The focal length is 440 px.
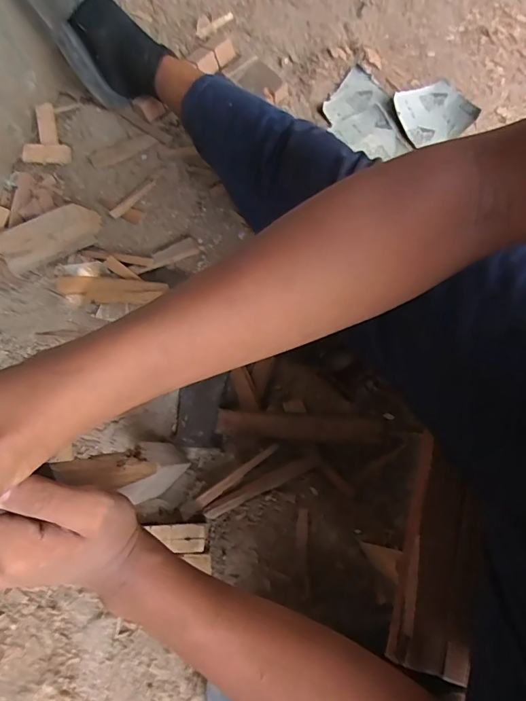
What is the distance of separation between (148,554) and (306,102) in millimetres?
731

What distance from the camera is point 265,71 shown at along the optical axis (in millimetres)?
721

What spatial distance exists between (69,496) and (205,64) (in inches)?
28.17

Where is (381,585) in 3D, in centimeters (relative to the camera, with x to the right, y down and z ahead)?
(13.9, 27.4, 51.8)

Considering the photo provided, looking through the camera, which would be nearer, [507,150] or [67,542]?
[507,150]

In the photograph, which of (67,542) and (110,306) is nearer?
(67,542)

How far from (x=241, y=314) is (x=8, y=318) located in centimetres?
56.4

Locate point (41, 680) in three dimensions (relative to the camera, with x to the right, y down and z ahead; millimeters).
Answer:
(-250, 372, 501)

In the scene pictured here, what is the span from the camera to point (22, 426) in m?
0.155

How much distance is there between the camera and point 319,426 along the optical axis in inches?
20.45

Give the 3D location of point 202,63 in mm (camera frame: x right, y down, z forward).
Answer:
(-96, -458, 708)

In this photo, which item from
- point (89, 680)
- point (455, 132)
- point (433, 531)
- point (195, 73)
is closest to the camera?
point (433, 531)

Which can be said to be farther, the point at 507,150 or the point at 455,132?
the point at 455,132

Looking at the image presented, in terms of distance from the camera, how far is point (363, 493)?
54.3cm

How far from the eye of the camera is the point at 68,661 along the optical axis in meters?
0.506

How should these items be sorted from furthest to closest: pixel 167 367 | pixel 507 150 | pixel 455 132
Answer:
pixel 455 132 > pixel 507 150 > pixel 167 367

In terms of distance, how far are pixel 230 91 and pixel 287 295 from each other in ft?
1.619

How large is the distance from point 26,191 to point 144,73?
25.1 cm

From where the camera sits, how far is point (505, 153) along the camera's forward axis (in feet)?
0.659

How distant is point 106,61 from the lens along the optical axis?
65.2 cm

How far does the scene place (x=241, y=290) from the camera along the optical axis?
0.623 feet

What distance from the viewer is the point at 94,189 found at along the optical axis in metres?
0.695

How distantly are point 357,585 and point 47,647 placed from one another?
0.367 meters
